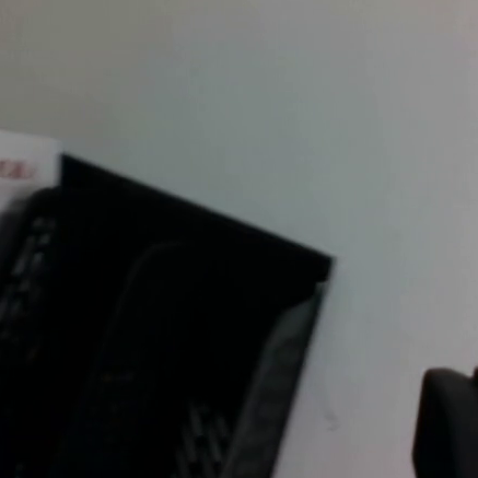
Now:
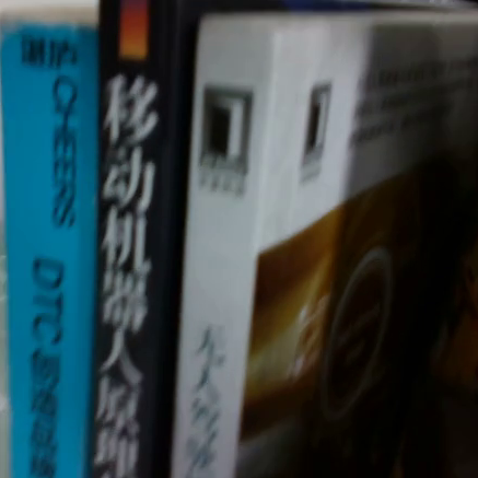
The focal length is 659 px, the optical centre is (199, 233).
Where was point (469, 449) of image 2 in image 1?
on the gripper
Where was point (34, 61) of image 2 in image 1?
out of view
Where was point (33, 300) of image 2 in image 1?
out of view
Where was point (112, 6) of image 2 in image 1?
out of view
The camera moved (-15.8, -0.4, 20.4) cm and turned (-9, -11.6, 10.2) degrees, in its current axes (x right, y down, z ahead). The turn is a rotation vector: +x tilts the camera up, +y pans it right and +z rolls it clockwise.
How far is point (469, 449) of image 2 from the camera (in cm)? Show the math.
In image 1: it moves with the camera, so can't triangulate
Estimated depth ≈ 8.6 cm
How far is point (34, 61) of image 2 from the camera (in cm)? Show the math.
In image 1: out of view, so can't triangulate
Estimated depth ≈ 10.3 cm
